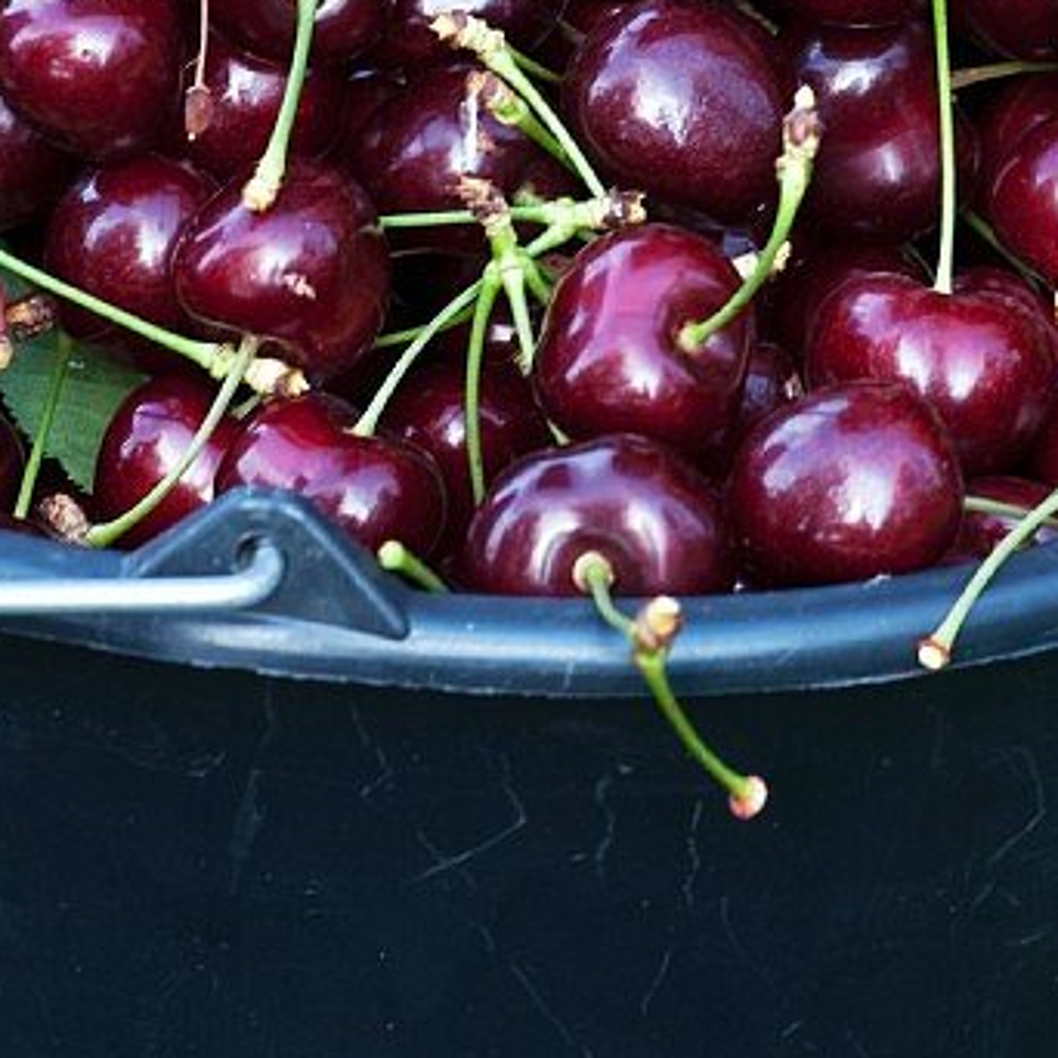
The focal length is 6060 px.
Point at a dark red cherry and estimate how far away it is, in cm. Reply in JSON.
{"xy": [601, 521], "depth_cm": 52.7}
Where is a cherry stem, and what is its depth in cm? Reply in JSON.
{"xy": [1056, 508], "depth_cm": 52.9}
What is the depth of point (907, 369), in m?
0.549
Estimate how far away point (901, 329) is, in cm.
54.9
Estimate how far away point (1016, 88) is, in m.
0.589
